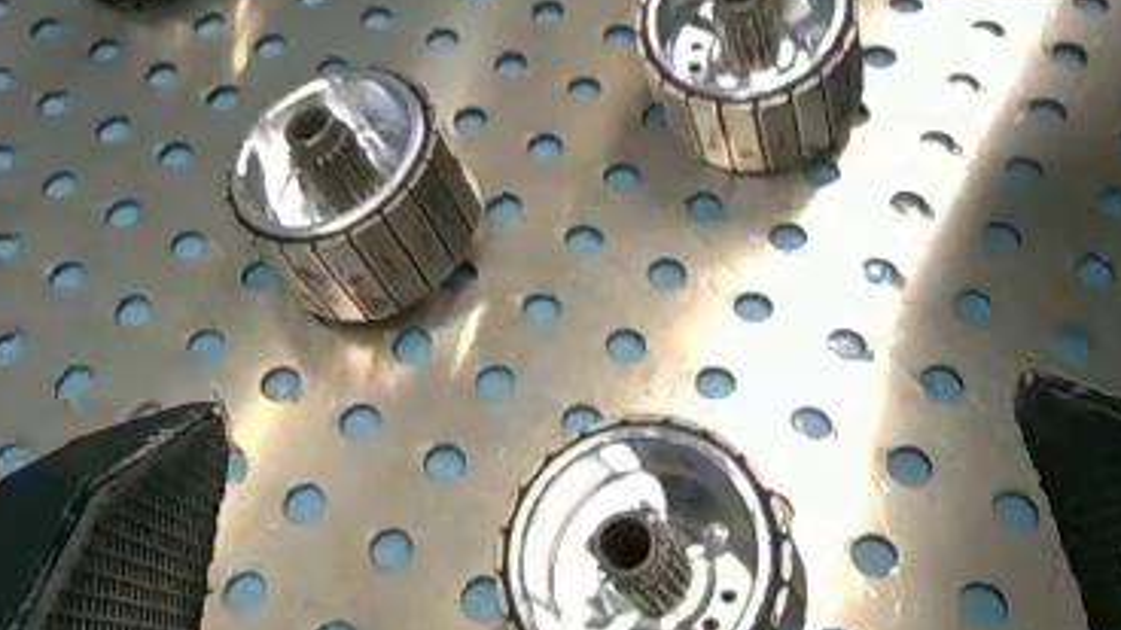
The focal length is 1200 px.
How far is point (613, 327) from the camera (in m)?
0.19
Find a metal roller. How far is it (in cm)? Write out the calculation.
Location: (357, 199)
Endpoints: (272, 259), (439, 131)
Apparent size = sqrt((439 - 272)**2 + (259 - 131)**2) = 210 px
Actual size ~ 3.2 cm
Distance from the camera = focal length * actual size / apparent size = 1200 * 3.2 / 210 = 18.3 cm
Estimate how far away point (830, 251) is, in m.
0.20
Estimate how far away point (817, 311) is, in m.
0.19
